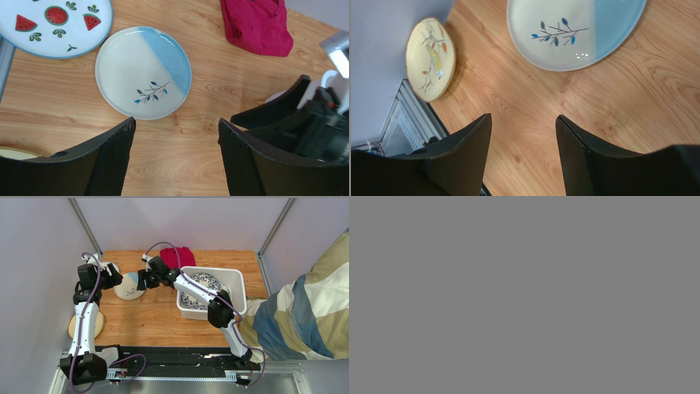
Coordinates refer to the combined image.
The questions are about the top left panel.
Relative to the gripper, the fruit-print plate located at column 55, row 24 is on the left.
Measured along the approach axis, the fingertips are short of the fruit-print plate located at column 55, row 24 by 0.249 metres.
